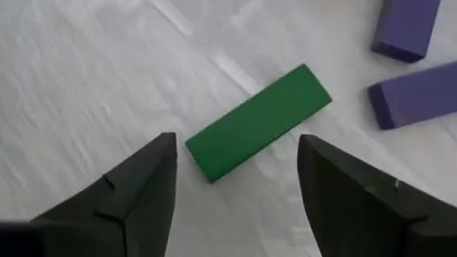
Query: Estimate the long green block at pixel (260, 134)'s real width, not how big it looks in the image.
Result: ~2.4 centimeters.
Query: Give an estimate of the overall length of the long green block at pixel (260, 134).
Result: ~7.5 centimeters.
